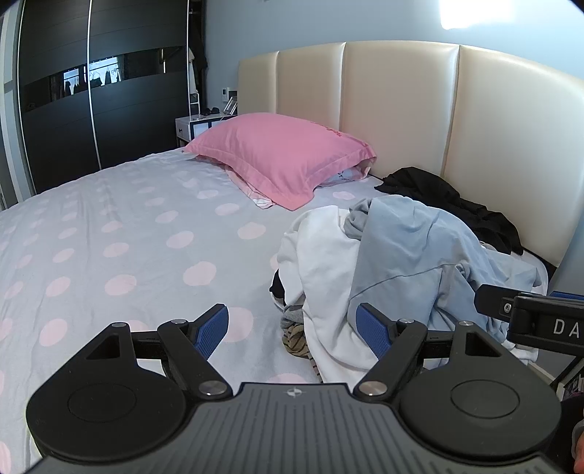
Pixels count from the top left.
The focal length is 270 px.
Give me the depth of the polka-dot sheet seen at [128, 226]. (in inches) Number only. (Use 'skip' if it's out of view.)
24.1
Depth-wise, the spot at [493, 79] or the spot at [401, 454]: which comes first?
spot at [401, 454]
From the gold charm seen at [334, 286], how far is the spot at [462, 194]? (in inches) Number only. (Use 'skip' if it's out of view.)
skip
